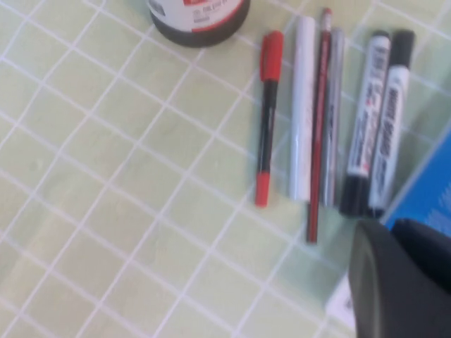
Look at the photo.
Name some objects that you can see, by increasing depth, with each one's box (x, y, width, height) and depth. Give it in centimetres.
blue book: [326, 124, 125, 206], 28.2 cm
whiteboard marker: [340, 31, 50, 185], 30.5 cm
dark bottle: [147, 0, 103, 47], 30.6 cm
whiteboard marker: [369, 30, 46, 188], 30.9 cm
white pen: [289, 16, 27, 185], 31.3 cm
silver pen: [321, 28, 24, 179], 32.5 cm
red and black pen: [255, 31, 29, 176], 33.1 cm
dark red pencil: [307, 8, 25, 236], 33.5 cm

